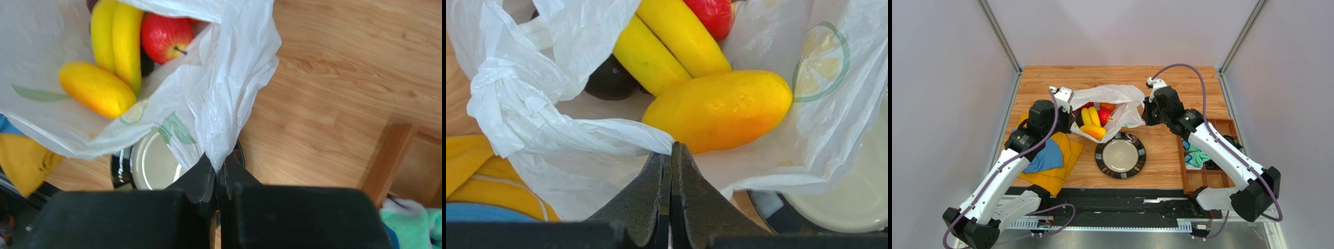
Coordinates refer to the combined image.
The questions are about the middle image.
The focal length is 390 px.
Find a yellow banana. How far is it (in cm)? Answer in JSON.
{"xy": [672, 38], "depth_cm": 30.8}
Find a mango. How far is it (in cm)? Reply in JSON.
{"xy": [721, 110], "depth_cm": 27.0}
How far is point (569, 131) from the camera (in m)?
0.133
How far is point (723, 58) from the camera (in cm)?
31.7
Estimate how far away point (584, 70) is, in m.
0.165
